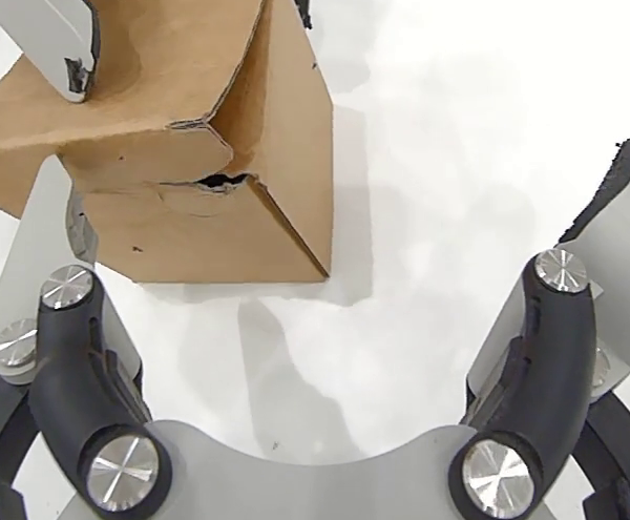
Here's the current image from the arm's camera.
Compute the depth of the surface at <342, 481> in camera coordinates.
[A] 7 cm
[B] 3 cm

[A] 7 cm

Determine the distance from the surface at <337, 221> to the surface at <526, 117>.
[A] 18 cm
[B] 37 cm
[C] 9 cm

[C] 9 cm

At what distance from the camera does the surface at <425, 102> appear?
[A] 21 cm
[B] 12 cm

[A] 21 cm

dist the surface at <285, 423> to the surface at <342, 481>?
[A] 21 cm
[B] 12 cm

[B] 12 cm

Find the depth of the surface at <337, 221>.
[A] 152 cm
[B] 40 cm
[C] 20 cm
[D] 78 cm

[C] 20 cm

